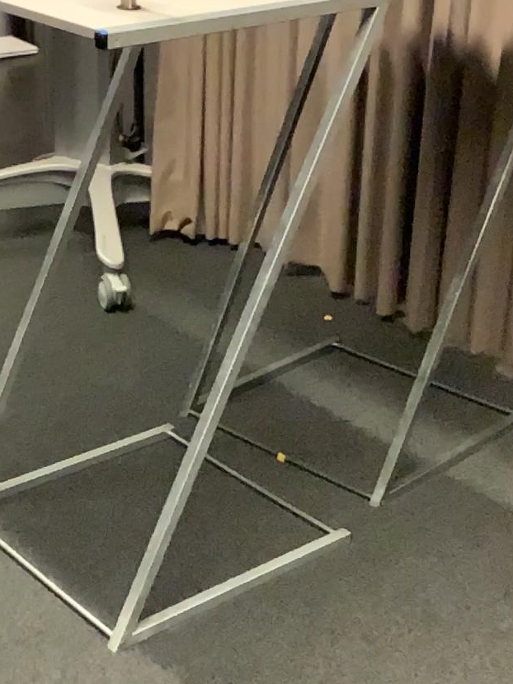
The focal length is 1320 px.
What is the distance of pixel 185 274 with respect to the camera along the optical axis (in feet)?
13.3

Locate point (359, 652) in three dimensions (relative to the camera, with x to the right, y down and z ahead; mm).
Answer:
(183, 554, 2367)

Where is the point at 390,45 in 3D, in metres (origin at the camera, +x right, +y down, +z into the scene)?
(0.34, -0.75, 3.37)

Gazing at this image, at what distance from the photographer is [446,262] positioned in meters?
2.85

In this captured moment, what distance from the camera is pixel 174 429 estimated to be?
2.86 meters

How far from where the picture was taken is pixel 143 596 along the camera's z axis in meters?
2.46

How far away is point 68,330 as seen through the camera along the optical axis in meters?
3.58

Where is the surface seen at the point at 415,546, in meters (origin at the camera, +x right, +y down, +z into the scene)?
(0.32, 0.42, 2.69)

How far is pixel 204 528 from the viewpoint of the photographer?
2.70m

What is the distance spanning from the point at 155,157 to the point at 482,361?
138 cm

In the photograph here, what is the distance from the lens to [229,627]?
2.41 m

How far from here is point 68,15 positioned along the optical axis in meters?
2.03

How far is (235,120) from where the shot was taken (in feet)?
13.1
